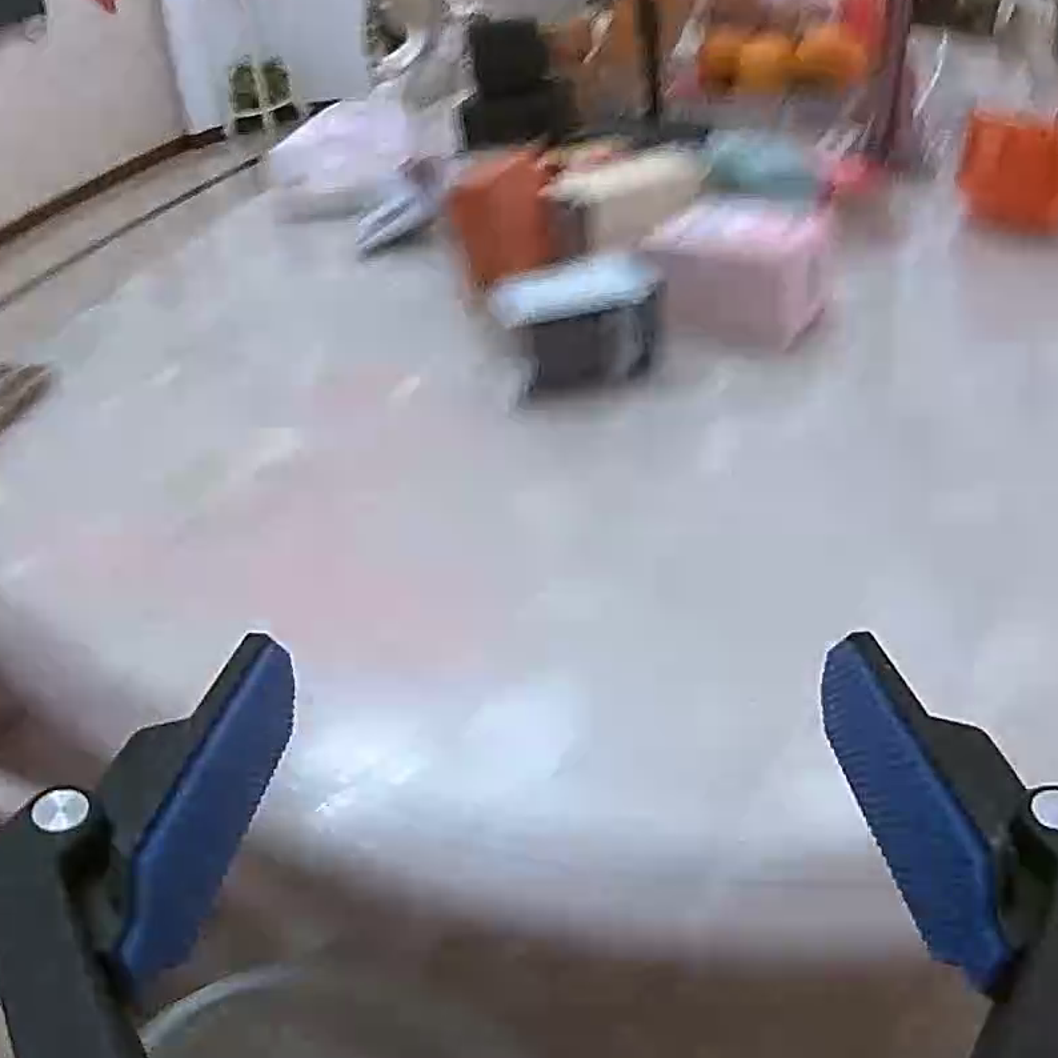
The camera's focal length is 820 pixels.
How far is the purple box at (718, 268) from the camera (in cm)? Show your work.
Physical size ~ 8.7 cm
Endpoints: (646, 258), (828, 284)
Apparent size = sqrt((828 - 646)**2 + (284 - 258)**2) = 184 px
Distance = focal length * physical size / apparent size = 820 * 8.7 / 184 = 38.8 cm
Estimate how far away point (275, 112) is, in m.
3.473
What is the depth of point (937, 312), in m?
0.387
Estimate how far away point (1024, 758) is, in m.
0.176
